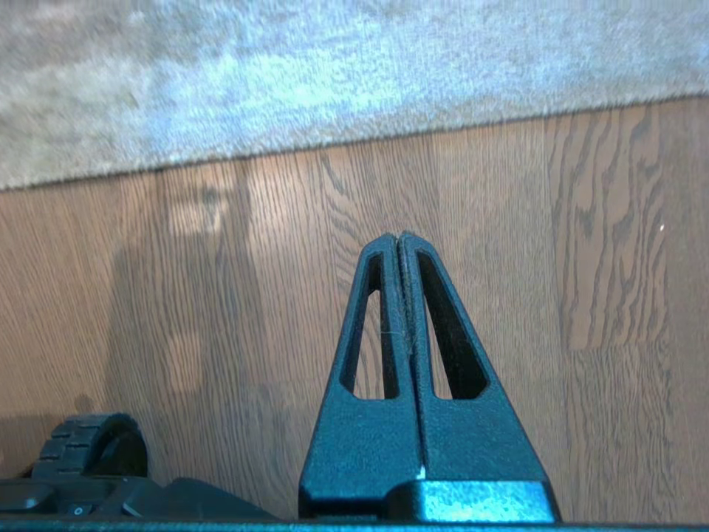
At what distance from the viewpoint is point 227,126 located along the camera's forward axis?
53.2 centimetres

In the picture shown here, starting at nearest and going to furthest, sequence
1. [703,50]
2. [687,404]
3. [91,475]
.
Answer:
[91,475] → [703,50] → [687,404]

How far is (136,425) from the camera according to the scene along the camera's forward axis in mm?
592

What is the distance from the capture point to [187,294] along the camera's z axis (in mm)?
568

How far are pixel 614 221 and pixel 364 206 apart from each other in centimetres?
28.2

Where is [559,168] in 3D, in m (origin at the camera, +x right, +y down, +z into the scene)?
(0.227, -0.107, 0.526)

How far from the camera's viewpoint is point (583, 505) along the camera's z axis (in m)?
0.57

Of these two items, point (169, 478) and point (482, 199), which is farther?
point (169, 478)

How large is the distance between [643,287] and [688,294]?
0.05m

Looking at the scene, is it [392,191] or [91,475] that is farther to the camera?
[392,191]

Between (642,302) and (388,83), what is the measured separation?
0.38m

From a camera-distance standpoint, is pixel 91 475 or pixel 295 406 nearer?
pixel 91 475

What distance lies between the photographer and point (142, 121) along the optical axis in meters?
0.53

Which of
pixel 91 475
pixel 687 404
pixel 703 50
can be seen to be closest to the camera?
pixel 91 475

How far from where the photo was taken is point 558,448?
565 mm

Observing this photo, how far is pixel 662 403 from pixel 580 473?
0.13 m

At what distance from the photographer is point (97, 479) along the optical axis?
0.42 m

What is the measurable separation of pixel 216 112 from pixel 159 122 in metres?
0.07

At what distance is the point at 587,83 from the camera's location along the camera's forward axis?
50.8 cm

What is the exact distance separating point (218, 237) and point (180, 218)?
4.9cm

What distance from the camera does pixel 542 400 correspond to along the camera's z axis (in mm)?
560

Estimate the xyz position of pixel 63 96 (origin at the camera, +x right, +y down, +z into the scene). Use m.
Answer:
(-0.324, -0.189, 0.534)

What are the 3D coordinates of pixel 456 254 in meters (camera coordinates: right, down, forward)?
(0.117, -0.012, 0.543)
